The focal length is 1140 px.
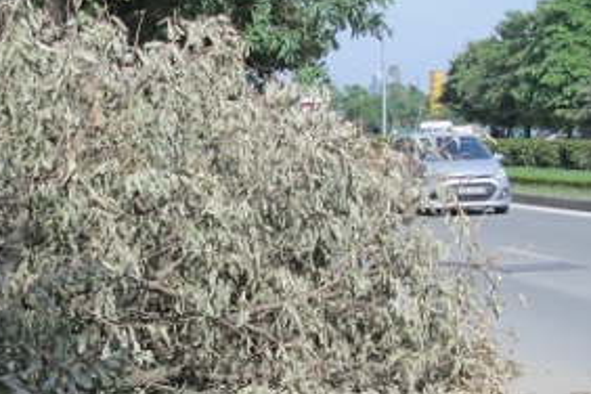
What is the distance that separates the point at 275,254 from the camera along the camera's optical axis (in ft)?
22.0

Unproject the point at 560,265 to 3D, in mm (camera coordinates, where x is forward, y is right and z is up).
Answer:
(13541, 3046, -799)

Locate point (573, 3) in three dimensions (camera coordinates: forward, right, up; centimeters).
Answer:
(5162, 1195, 836)

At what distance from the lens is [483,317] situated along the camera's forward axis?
7.10m

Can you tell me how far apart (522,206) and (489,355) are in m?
17.4

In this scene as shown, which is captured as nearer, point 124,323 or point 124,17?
point 124,323

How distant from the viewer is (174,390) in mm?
6425

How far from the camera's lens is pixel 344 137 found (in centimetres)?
714

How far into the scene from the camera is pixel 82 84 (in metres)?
6.29

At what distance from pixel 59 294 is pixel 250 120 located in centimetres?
206

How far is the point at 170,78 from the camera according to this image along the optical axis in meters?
6.86

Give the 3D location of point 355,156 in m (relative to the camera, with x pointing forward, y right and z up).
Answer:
(7.14, 0.36, 0.25)

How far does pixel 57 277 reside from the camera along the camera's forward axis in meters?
5.02

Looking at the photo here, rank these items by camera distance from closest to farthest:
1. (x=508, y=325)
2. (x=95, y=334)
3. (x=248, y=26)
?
(x=95, y=334), (x=508, y=325), (x=248, y=26)

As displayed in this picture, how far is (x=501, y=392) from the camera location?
7112 mm

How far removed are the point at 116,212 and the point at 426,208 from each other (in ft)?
7.13

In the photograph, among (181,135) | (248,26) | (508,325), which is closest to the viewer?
(181,135)

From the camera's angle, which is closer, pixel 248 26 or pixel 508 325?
pixel 508 325

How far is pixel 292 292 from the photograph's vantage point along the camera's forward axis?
6462 mm

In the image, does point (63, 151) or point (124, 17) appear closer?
point (63, 151)

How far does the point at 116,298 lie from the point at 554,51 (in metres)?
46.8

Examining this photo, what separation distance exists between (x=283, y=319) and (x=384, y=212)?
0.97 metres

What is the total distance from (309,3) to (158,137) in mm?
5883
